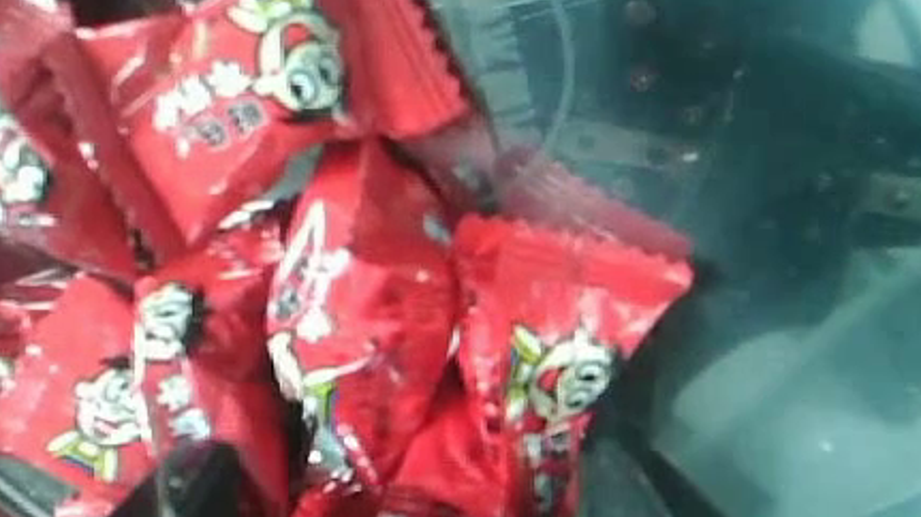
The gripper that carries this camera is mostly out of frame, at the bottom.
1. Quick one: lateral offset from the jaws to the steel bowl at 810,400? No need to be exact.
2 inches to the right.
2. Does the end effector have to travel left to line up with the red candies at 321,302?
Yes.
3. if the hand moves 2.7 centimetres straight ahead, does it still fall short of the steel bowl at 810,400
No.
